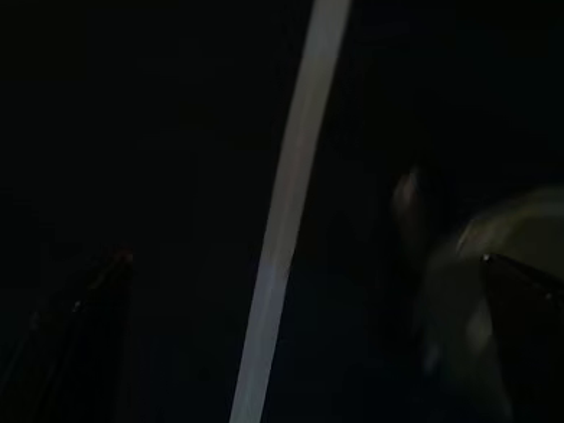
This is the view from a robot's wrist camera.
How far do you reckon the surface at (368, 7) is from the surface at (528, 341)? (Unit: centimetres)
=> 50.3 cm
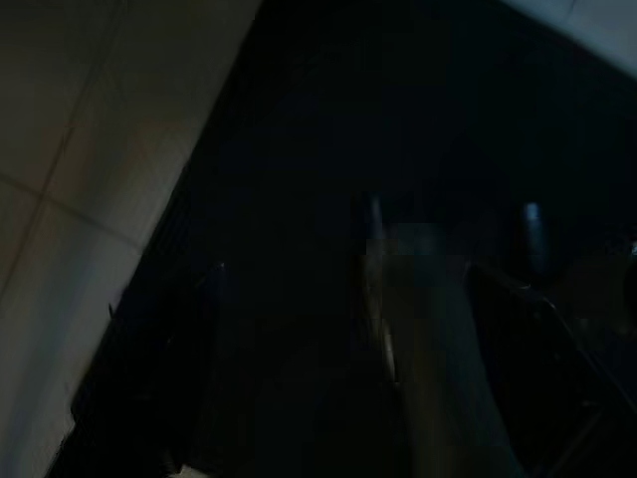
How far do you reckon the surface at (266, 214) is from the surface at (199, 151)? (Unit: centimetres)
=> 12.1 cm
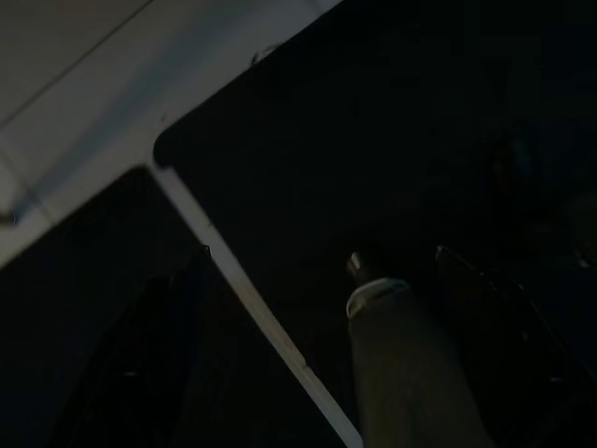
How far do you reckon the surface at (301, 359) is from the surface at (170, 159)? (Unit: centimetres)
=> 40.6 cm
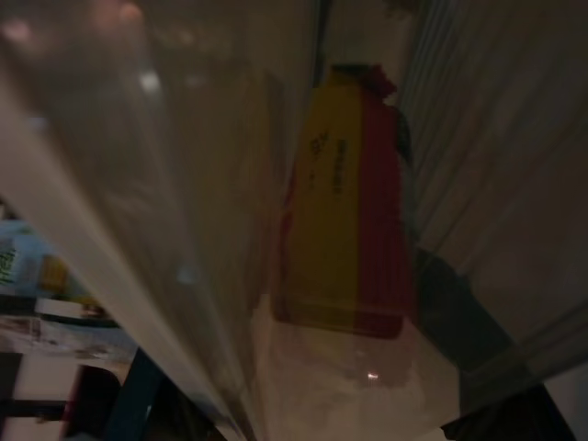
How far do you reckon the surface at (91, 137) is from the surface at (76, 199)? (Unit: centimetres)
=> 1.4 cm
